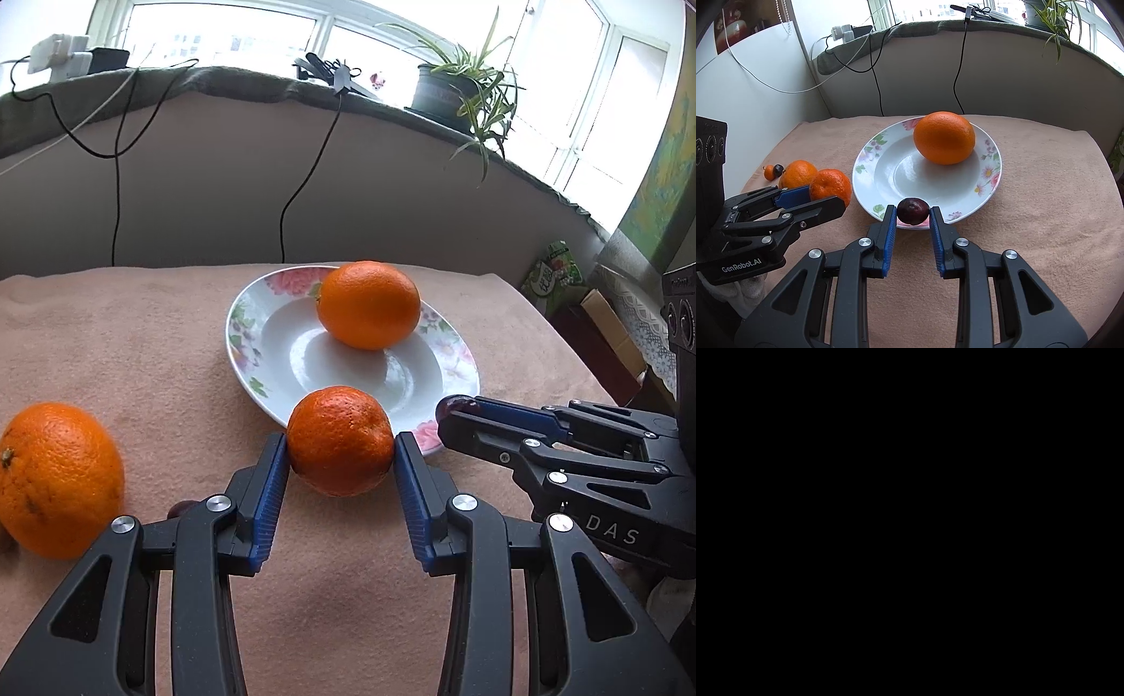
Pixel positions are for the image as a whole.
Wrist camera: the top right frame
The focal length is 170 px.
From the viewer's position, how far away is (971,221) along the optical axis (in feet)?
0.512

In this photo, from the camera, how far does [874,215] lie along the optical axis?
0.485 feet

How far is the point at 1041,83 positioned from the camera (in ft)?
0.898

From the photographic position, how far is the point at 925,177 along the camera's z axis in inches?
7.99

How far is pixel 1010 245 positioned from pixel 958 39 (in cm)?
40.1

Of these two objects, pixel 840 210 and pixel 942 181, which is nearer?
pixel 840 210

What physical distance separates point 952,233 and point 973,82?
1.250 feet

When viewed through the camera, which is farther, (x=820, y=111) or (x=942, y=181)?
(x=820, y=111)

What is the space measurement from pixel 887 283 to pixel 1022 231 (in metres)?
0.143

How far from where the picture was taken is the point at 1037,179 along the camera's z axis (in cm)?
16.7

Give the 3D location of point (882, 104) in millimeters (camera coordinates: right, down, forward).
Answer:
(-88, -197, 469)

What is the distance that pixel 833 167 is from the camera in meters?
0.256

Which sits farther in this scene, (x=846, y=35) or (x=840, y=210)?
(x=846, y=35)

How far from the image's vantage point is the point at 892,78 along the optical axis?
0.398 m

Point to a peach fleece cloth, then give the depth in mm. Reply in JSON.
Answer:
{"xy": [1043, 214], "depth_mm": 135}

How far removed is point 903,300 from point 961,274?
8.7cm

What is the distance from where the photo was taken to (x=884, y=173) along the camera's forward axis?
21.1cm

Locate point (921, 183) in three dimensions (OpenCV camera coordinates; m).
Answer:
(0.012, 0.018, 0.199)

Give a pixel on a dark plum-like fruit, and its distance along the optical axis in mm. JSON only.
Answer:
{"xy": [912, 211], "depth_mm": 115}
